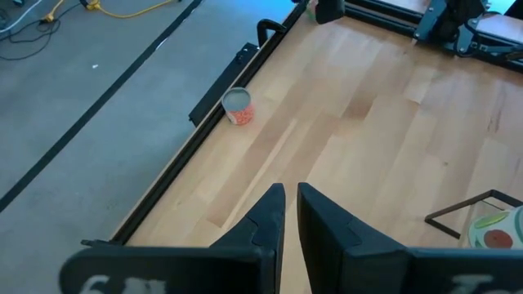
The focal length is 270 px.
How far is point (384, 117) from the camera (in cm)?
59.9
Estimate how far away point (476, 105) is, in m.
0.59
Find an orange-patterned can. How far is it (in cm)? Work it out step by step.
Location: (237, 102)
Edges: (231, 88), (246, 122)
Size in the image = sqrt((246 - 231)^2 + (122 - 88)^2) = 37 px
Real size: about 8.4 cm
Depth = focal length * real size / size in the image = 270 * 8.4 / 37 = 61.3 cm
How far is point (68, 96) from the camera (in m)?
1.78
